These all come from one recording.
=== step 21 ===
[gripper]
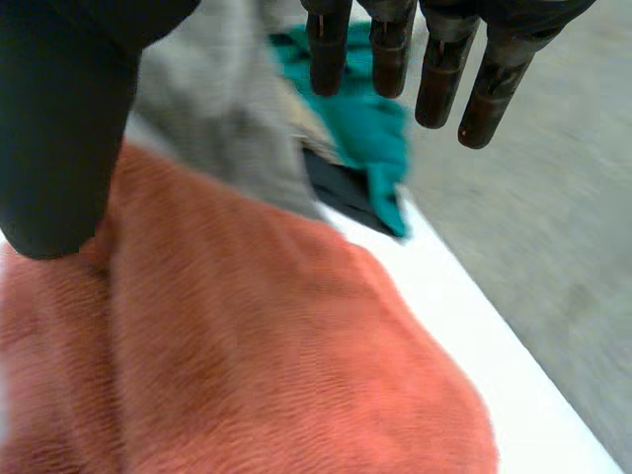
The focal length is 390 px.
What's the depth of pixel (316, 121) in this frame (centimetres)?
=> About 51.0cm.
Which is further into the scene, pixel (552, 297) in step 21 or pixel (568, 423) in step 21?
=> Pixel (552, 297) in step 21.
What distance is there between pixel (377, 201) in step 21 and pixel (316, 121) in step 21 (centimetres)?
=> About 13.3cm.
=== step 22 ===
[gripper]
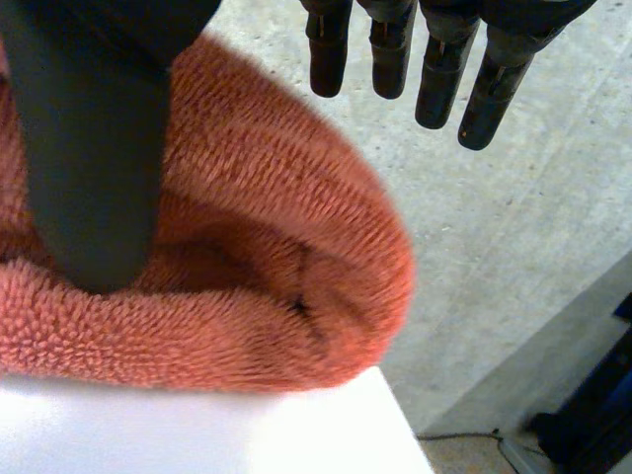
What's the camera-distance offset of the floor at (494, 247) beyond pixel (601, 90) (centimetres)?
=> About 12.8cm.
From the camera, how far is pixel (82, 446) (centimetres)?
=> About 8.4cm.
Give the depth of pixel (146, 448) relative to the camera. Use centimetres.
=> About 8.9cm.
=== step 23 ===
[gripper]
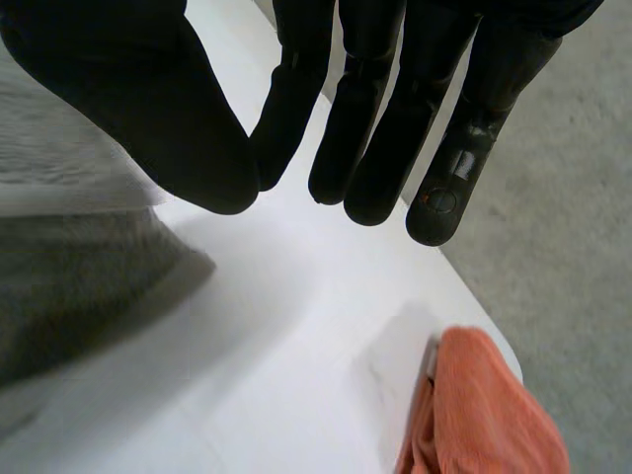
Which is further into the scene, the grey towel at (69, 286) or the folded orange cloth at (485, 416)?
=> The folded orange cloth.
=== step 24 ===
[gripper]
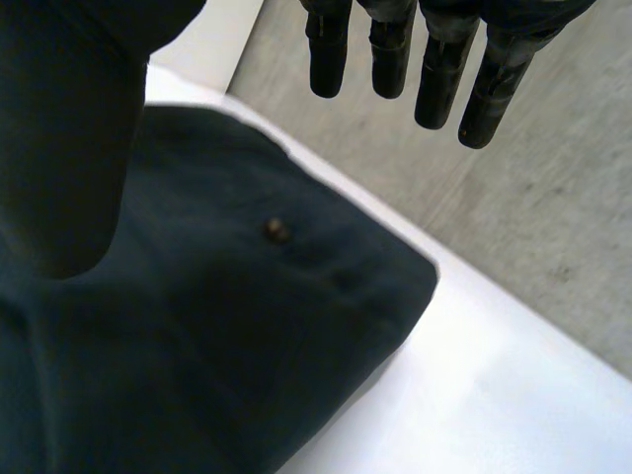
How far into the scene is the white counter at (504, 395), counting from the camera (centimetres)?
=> About 30.6cm.
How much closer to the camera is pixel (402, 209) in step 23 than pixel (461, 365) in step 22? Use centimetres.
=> 33.5cm.
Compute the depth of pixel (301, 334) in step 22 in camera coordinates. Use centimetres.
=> About 10.6cm.
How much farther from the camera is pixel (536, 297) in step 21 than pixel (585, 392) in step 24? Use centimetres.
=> 20.4cm.
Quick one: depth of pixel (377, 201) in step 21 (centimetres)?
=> About 48.8cm.
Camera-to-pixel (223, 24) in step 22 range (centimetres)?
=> About 45.9cm.
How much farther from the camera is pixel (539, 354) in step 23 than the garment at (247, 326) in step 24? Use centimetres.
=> 48.6cm.
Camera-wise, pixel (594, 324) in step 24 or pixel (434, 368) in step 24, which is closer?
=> Pixel (434, 368) in step 24.
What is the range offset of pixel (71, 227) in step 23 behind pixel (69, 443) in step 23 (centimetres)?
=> About 4.9cm.
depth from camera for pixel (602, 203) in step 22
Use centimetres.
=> About 79.5cm.
